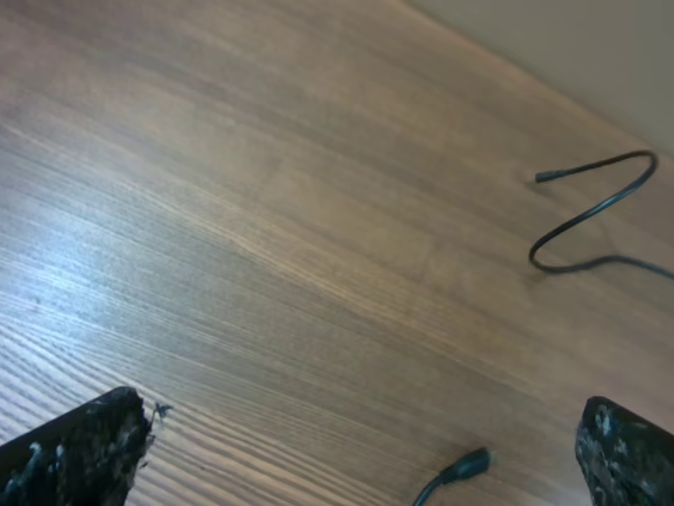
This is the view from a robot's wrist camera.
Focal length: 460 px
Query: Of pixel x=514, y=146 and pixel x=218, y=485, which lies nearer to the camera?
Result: Depth-wise, of pixel x=514, y=146 and pixel x=218, y=485, the nearer is pixel x=218, y=485.
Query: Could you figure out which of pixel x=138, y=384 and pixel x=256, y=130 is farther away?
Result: Out of pixel x=138, y=384 and pixel x=256, y=130, the one further from the camera is pixel x=256, y=130.
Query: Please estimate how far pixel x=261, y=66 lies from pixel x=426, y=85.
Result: The segment joining pixel x=261, y=66 and pixel x=426, y=85 has a length of 7.2 inches.
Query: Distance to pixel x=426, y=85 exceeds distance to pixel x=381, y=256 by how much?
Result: From the camera, pixel x=426, y=85 is more distant than pixel x=381, y=256 by 3.6 inches.
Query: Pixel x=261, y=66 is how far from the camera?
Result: Pixel x=261, y=66 appears at a camera distance of 18.1 inches.
